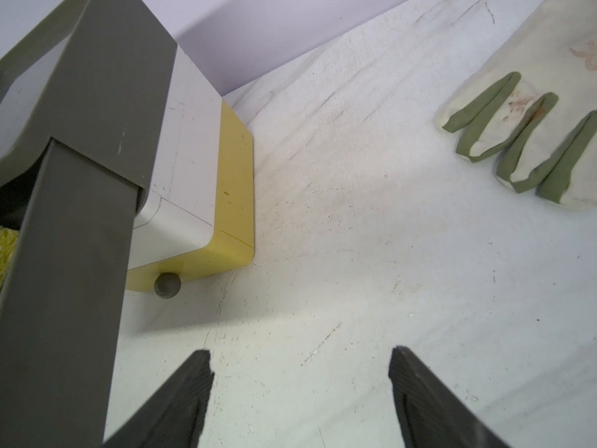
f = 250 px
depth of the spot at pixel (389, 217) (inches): 10
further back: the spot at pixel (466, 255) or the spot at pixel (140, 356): spot at pixel (140, 356)
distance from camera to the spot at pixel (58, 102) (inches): 6
